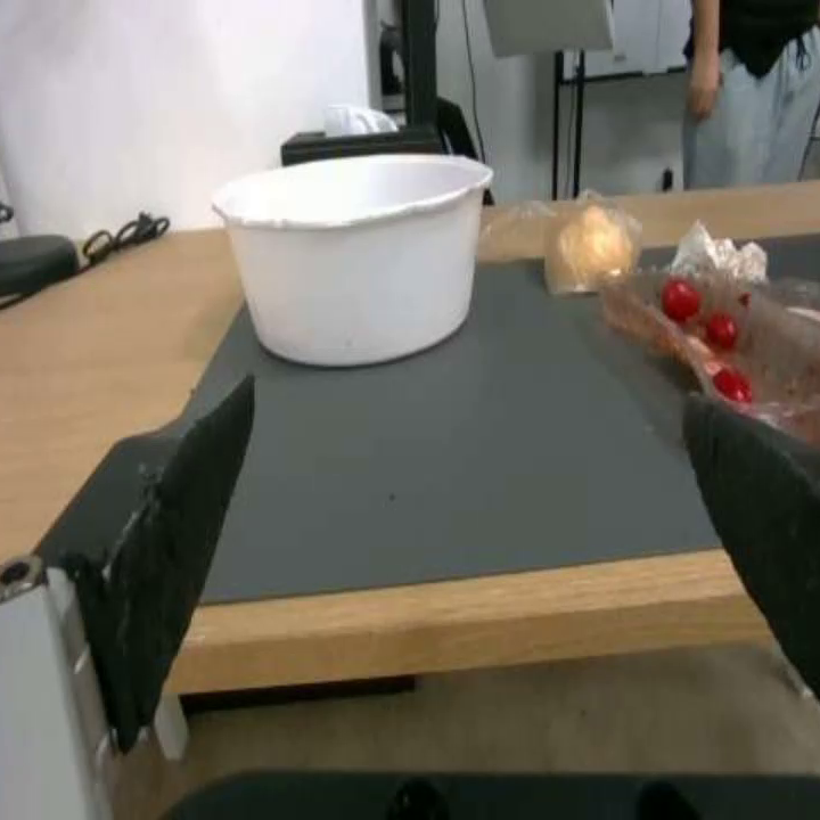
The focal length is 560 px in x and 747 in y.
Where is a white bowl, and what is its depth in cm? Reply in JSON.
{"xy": [353, 248], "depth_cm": 37.9}
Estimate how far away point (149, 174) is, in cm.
80.3
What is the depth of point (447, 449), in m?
0.333
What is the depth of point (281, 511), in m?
0.302
